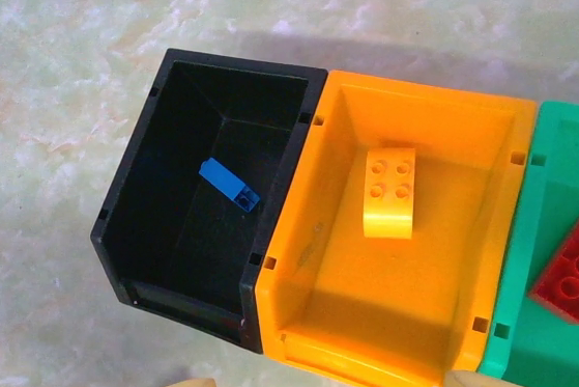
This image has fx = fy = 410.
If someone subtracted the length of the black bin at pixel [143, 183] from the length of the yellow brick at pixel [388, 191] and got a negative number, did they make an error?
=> No.
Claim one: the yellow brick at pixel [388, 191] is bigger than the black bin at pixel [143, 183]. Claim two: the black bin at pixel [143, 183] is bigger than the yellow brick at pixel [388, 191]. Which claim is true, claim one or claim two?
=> Claim two.
